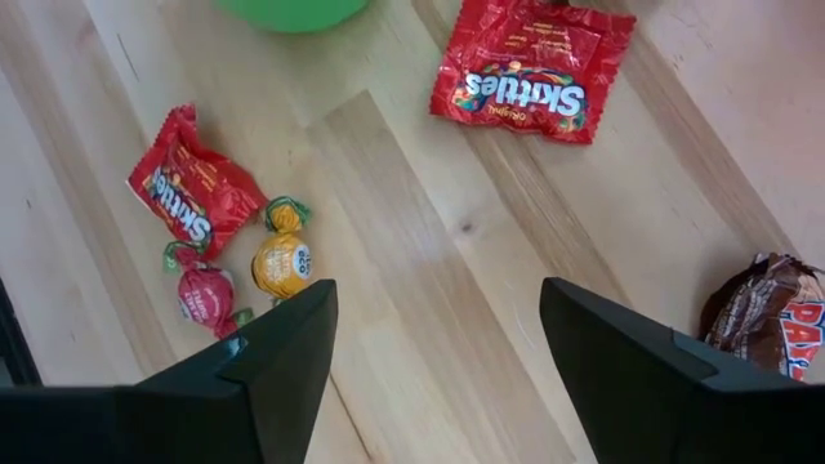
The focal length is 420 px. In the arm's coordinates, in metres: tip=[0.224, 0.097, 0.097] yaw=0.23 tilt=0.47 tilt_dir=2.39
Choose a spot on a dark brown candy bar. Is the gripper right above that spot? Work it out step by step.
Dark brown candy bar: at (763, 313)
Where the gripper would land: (489, 272)
Error right in the image ≈ 0.112 m
Error up in the image ≈ -0.013 m
Image right, in the arm's axes = (cos(yaw), sin(yaw)) = (cos(0.23), sin(0.23)) = (0.974, 0.228)
Image up, in the arm's axes = (-sin(yaw), cos(yaw)) = (-0.228, 0.974)
Move = error right · image right + error up · image up = 0.112 · (0.974, 0.228) + (-0.013) · (-0.228, 0.974) = (0.112, 0.013) m
New position = tip + move = (0.224, 0.097) + (0.112, 0.013) = (0.336, 0.110) m
Length of the move = √(0.112² + 0.013²) = 0.113 m
Lined up (within 0.02 m)? 0.113 ≥ 0.02, so no
